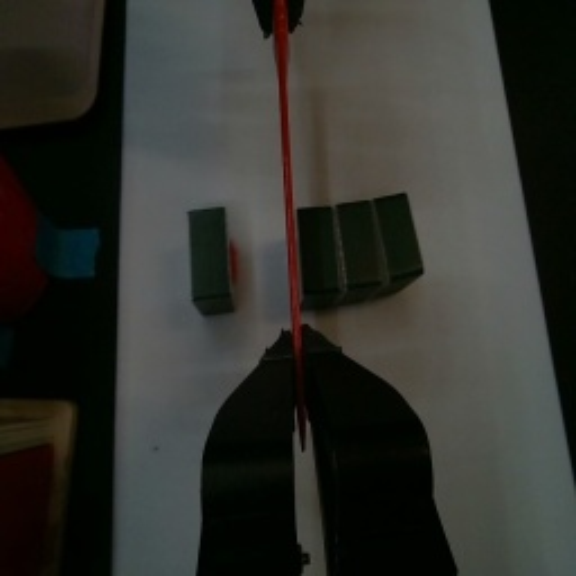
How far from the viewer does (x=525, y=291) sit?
211mm

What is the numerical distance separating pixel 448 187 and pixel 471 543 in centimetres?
15.7

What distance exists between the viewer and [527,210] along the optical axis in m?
0.219

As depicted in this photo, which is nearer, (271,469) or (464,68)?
(271,469)

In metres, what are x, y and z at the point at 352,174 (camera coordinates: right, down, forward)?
(0.040, -0.057, 0.219)

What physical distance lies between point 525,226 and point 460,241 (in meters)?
0.044

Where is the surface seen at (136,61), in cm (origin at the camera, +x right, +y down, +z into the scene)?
(-10.0, -11.5, 22.6)

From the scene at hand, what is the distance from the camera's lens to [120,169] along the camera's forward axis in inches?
8.46

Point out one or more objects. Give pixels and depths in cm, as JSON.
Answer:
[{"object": "white cutting board", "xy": [462, 338], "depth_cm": 20.6}]

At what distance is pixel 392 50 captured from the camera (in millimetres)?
234

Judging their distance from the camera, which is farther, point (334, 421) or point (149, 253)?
point (149, 253)

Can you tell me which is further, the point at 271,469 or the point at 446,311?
the point at 446,311

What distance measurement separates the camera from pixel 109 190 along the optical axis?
0.213 meters

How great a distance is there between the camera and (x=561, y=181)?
22.3 cm

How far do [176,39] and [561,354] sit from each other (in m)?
0.285

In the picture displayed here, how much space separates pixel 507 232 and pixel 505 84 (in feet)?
0.263

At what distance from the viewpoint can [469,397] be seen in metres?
0.200

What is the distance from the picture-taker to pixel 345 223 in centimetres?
17.3
